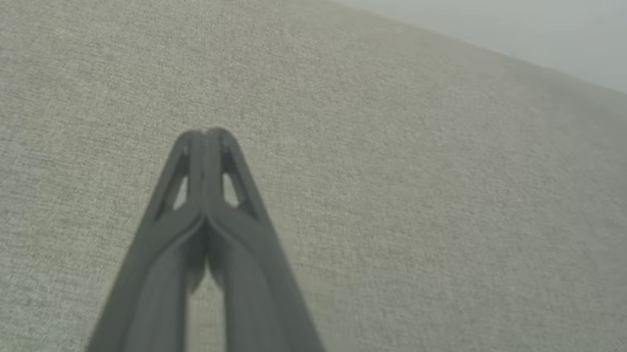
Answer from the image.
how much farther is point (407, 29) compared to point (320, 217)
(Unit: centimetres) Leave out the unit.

23

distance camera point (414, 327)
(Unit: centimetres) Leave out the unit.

23

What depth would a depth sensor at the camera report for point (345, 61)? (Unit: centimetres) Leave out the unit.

37

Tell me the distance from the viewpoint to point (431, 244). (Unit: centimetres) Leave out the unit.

27

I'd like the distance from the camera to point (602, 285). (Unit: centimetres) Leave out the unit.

30

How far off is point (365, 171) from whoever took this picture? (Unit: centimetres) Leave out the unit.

28

